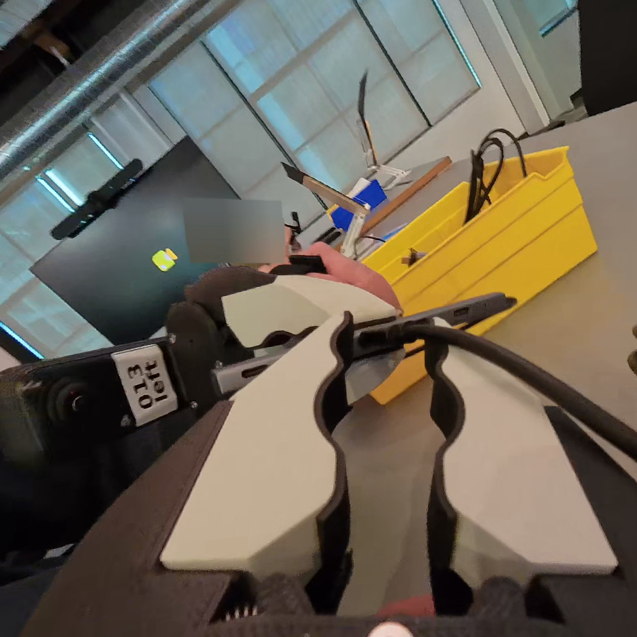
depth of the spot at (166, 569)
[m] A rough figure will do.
Maybe 0.06 m.

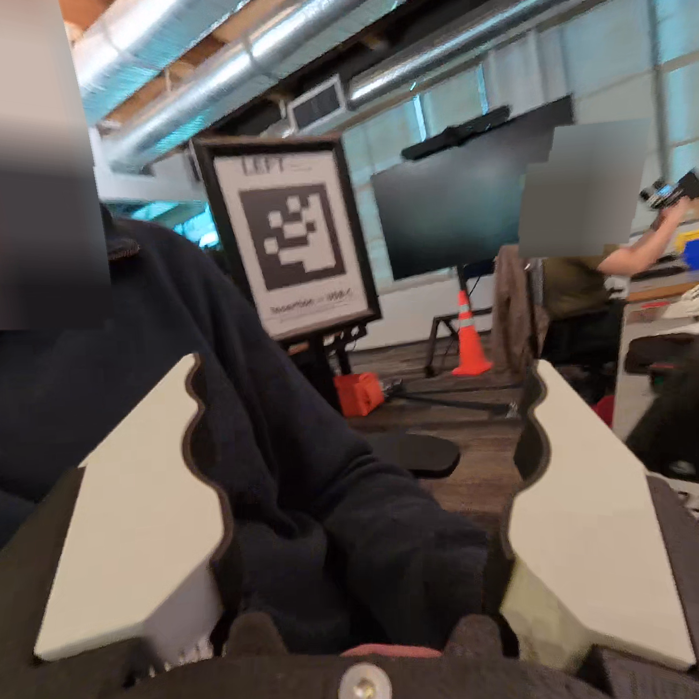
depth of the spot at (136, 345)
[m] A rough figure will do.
Maybe 0.29 m.

